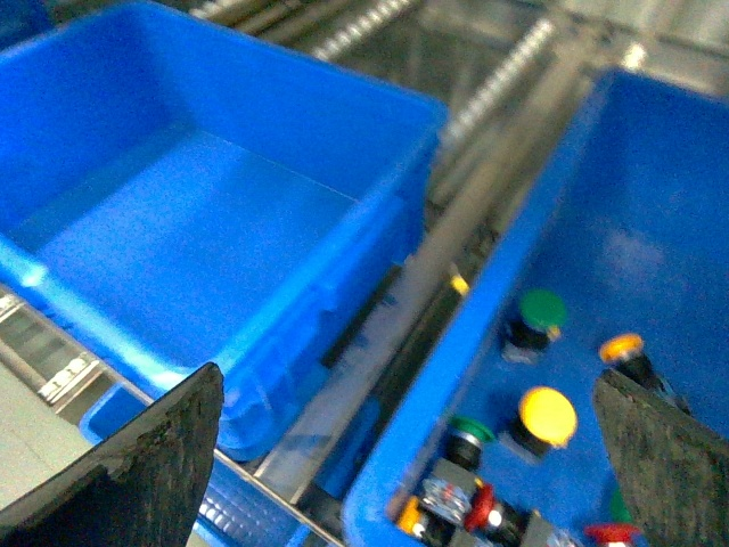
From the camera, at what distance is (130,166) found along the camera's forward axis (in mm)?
580

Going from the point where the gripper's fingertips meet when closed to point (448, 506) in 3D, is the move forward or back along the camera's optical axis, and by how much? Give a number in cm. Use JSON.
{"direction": "forward", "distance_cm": 19.5}

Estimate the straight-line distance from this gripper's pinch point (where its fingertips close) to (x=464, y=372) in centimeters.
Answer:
15.9

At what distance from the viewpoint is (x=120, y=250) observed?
50.1 cm

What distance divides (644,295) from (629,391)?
0.451 meters

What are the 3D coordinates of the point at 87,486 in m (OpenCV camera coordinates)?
(-0.039, 0.029, 0.063)

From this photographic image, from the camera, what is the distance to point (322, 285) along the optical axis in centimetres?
30.3

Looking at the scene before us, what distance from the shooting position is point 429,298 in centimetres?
42.9

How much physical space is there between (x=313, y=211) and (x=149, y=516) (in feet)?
1.544

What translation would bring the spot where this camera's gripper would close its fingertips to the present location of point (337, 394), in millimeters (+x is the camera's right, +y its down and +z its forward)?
(-30, 70, 259)

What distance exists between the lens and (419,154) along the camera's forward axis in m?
0.364

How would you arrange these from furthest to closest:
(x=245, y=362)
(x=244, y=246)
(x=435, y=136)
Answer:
(x=244, y=246)
(x=435, y=136)
(x=245, y=362)

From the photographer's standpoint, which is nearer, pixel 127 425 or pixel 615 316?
pixel 127 425

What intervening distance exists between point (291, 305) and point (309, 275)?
24 millimetres

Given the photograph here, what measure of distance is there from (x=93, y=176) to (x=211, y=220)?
0.178 m

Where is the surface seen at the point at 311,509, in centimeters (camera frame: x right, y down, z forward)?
(-3.7, 16.3, 31.9)

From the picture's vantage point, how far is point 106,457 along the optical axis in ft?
0.225

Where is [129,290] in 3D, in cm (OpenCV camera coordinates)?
(-24.5, 1.1, 47.1)

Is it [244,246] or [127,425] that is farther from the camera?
[244,246]

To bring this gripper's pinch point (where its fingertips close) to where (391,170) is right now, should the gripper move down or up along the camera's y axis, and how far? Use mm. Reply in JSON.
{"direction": "up", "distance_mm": 105}

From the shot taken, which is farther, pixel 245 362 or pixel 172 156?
pixel 172 156

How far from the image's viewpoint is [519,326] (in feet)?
1.319

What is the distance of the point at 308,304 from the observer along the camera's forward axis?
0.297m

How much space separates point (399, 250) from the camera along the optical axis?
426 mm

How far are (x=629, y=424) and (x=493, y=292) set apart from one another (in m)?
0.200

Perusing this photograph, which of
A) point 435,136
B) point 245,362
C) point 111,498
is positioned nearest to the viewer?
point 111,498

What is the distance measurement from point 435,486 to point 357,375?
104mm
